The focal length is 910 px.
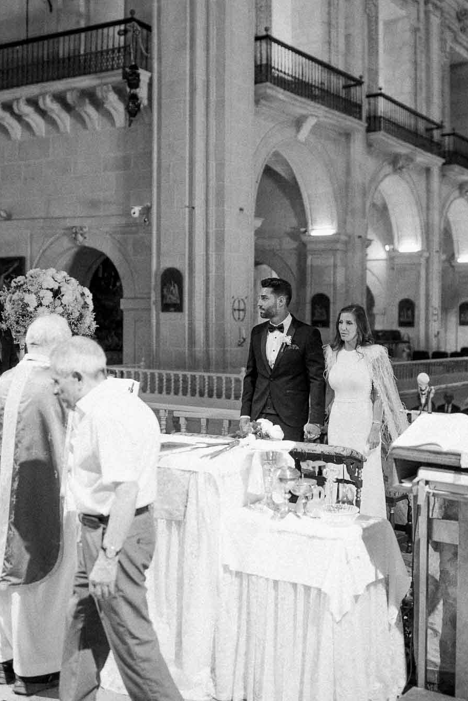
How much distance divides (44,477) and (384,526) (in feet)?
5.36

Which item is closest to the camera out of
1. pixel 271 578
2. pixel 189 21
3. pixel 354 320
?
pixel 271 578

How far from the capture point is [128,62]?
48.3 ft

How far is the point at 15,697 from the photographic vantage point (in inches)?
172

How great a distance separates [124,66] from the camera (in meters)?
14.7

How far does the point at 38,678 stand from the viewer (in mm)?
4424

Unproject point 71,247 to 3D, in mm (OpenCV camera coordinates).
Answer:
(-3024, -1913, 16826)

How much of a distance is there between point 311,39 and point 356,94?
1.46 metres

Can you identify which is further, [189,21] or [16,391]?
[189,21]

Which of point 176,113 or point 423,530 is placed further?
point 176,113

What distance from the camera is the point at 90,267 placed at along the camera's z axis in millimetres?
17651

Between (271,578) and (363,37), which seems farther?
(363,37)

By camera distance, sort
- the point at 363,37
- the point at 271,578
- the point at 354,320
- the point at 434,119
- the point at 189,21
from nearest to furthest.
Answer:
the point at 271,578
the point at 354,320
the point at 189,21
the point at 363,37
the point at 434,119

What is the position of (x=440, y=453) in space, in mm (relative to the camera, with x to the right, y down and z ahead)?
(892, 446, 3942)

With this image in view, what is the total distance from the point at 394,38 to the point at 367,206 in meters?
5.55

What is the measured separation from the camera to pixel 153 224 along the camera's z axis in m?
15.1

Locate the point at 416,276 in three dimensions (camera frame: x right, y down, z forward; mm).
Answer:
(4554, -1851, 22615)

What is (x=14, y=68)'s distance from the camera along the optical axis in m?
16.2

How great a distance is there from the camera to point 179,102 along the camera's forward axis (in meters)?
14.7

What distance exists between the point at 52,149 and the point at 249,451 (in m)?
13.3

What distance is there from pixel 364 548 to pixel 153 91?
1217 centimetres

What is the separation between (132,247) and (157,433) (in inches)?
495

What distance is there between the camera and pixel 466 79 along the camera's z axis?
25.9 meters
